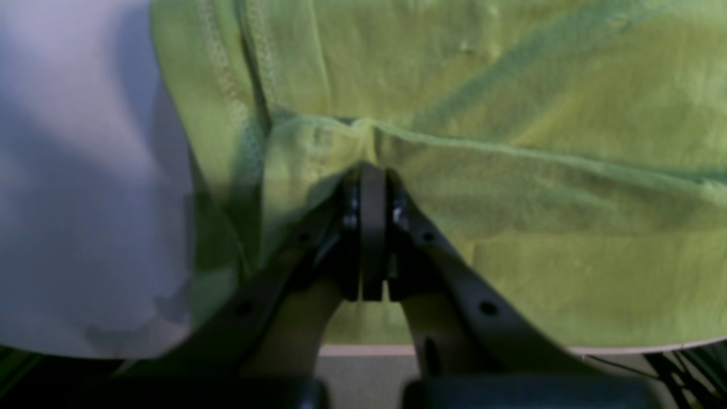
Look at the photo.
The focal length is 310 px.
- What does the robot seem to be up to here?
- Handling cloth, perhaps folding or flattening it.
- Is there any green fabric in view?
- Yes, there is.
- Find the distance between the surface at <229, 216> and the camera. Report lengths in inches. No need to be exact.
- Its depth is about 5 inches.
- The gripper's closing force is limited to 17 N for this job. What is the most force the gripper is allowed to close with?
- The closing force is limited to 17 N.
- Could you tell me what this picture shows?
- A dark gripper reaches over a rumpled, yellowish-green piece of cloth lying on a pale surface.
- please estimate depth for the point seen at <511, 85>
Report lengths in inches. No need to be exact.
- Its depth is about 5 inches.
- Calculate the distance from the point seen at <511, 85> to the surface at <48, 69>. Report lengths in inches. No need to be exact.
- Roughly 7 inches in a straight line.
